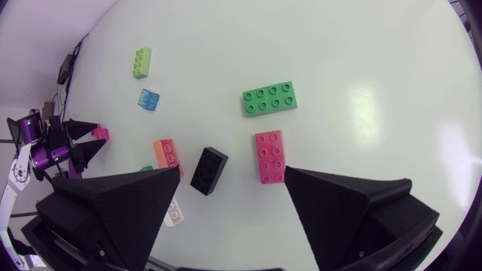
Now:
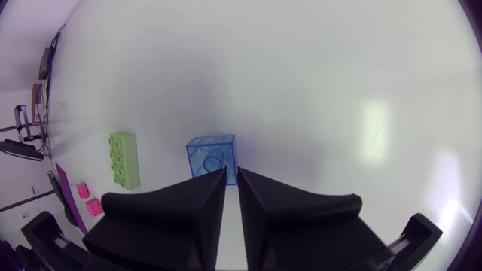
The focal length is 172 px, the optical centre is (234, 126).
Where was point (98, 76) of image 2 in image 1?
[129, 38]
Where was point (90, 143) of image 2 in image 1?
[115, 79]
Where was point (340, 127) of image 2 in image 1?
[236, 6]
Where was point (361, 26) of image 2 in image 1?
out of view
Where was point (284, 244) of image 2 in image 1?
on the gripper
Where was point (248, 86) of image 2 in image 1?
[202, 8]
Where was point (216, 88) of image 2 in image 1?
[190, 13]
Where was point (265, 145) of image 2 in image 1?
[208, 22]
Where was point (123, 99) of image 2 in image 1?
[146, 38]
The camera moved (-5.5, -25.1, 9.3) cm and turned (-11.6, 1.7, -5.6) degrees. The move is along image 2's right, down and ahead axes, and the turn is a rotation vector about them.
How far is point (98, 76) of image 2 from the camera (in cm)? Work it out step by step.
Match in image 1: (129, 38)
Lens distortion: too large to triangulate
Depth ≈ 19.1 cm
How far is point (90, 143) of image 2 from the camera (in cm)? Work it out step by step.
Match in image 1: (115, 79)
Lens distortion: too large to triangulate
Depth ≈ 22.0 cm
